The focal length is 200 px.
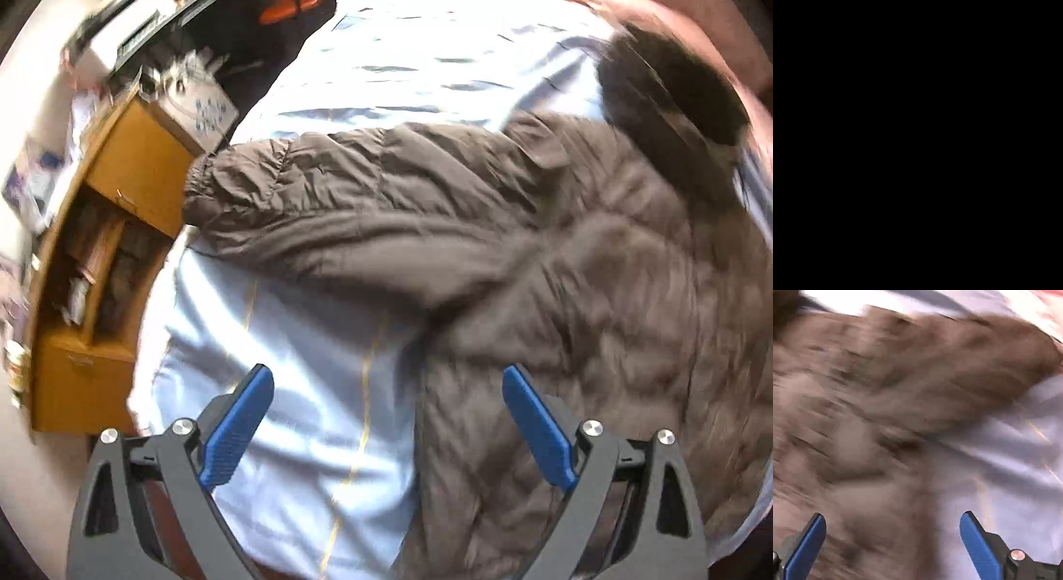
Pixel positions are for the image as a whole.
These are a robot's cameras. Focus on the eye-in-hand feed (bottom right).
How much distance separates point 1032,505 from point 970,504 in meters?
0.093

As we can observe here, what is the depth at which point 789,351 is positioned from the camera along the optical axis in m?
0.258

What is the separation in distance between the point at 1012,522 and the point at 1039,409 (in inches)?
6.46

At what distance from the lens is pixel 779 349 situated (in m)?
0.261

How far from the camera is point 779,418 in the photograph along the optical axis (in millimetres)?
219

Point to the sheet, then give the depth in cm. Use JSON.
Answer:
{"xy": [1022, 458], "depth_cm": 24.9}

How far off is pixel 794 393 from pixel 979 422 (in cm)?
24.5

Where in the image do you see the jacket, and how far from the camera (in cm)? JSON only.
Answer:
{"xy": [798, 431], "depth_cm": 21.6}

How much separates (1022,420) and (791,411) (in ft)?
1.006

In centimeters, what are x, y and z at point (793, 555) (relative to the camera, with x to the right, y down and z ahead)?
(-5.2, 5.0, 6.2)

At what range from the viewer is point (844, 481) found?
214mm

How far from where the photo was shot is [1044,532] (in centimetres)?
22.2

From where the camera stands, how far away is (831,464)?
0.211 metres

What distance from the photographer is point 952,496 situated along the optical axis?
23.9cm

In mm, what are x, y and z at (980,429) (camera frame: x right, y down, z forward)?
(81, -8, 254)

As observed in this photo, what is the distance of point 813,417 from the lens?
8.70 inches
